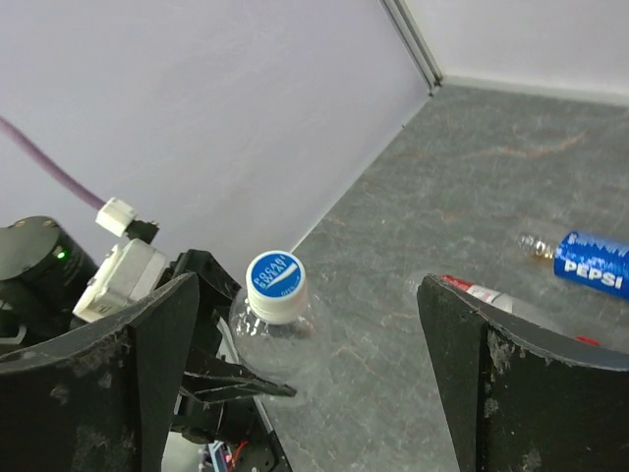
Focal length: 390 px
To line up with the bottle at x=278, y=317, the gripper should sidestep left.
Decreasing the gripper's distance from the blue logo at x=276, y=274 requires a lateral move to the left.
